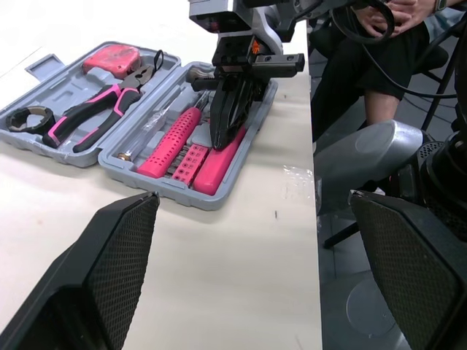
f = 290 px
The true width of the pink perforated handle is 0.8 inches.
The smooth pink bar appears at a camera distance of 9.6 inches.
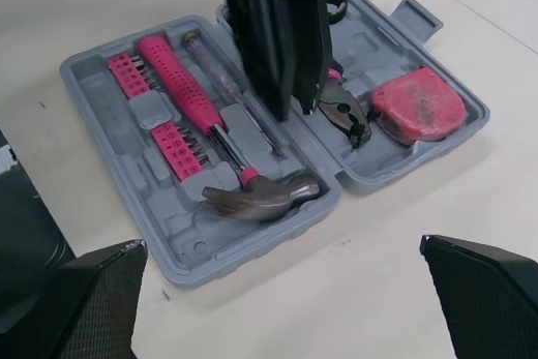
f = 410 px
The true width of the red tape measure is 2.4 inches.
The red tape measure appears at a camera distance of 11.3 inches.
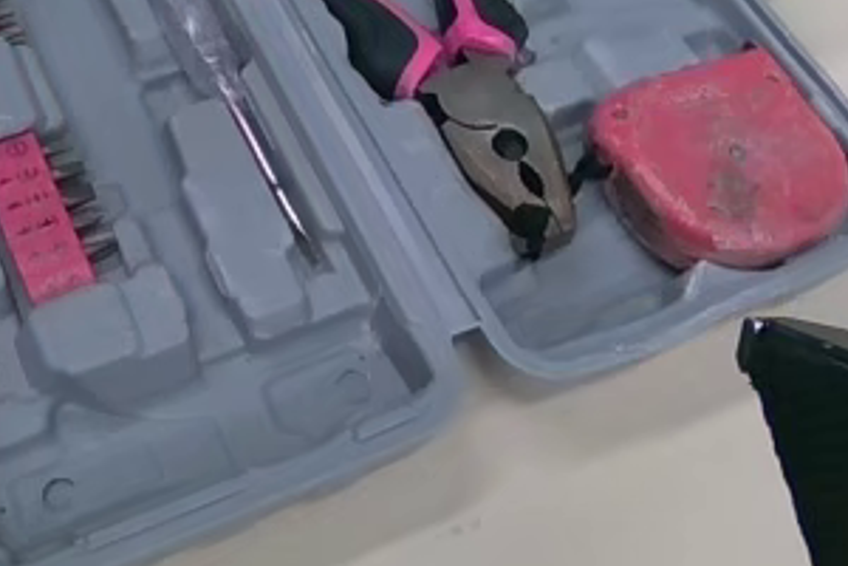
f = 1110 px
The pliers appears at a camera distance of 11.9 inches.
